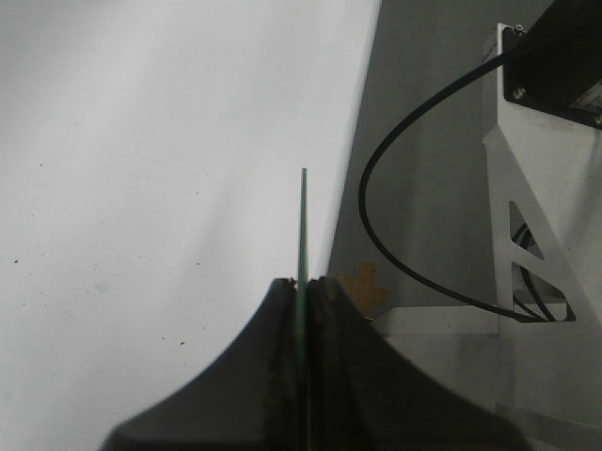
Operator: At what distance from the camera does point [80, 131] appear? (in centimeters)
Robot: Approx. 26.4 cm
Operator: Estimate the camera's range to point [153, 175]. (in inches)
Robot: Approx. 10.3 in
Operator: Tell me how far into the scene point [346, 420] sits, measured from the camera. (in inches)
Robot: Approx. 2.8 in
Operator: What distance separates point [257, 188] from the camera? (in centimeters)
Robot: Approx. 27.5 cm
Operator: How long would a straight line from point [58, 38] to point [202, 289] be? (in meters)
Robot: Approx. 0.184 m
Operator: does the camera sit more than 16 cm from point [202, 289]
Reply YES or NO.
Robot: YES
